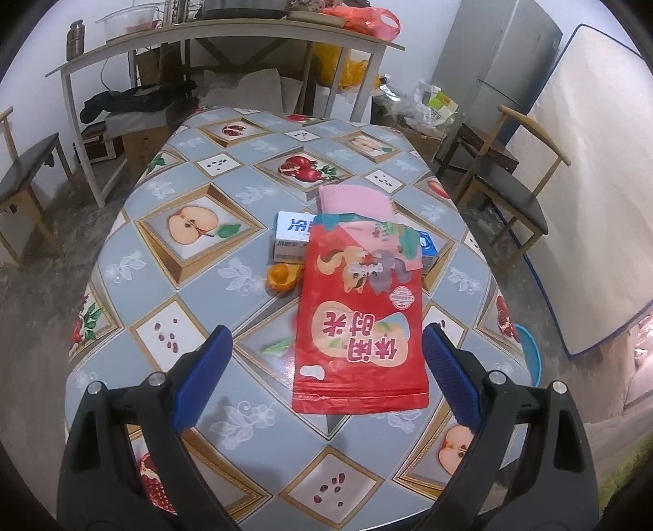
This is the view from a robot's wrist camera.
Comparing how far point (434, 166) and point (520, 285) are from the camera, the farther is point (434, 166).
Of point (387, 199) and point (296, 233), the one in front from the camera's view is point (296, 233).
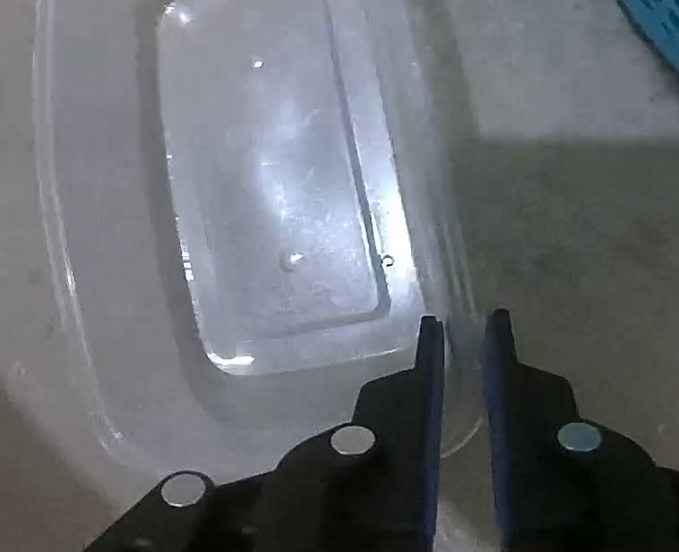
Comparing how far point (615, 445) and point (254, 370) are from the camera, the farther is point (254, 370).
Of point (290, 72) and point (51, 99), the one in front from the camera's view is point (290, 72).
